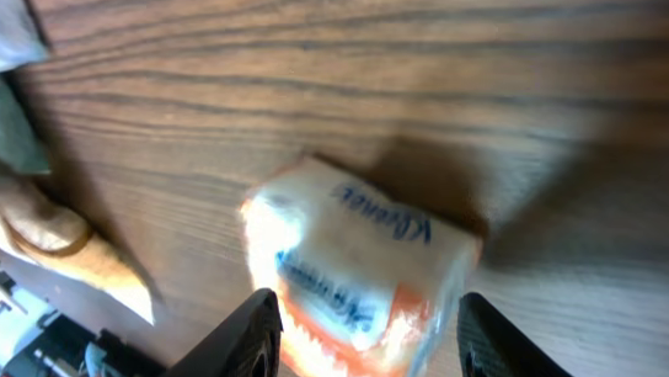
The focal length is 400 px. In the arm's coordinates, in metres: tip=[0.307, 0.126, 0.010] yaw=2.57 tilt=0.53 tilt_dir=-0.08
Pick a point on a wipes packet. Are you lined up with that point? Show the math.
Wipes packet: at (364, 264)
Going straight down, the gripper lands at: (378, 311)
Error right in the image ~ -0.003 m
Error up in the image ~ 0.017 m
Image right, in the arm's axes = (cos(yaw), sin(yaw)) = (cos(2.57), sin(2.57)) = (-0.841, 0.541)
Image up, in the arm's axes = (-sin(yaw), cos(yaw)) = (-0.541, -0.841)
Move = error right * image right + error up * image up = -0.003 * (-0.841, 0.541) + 0.017 * (-0.541, -0.841) = (-0.007, -0.016) m
Target = tip + move = (0.307, 0.126) + (-0.007, -0.016) = (0.300, 0.110) m
Length of the move = sqrt((-0.007)**2 + (-0.016)**2) = 0.017 m
Lined up (within 0.02 m)? 0.017 < 0.02, so yes
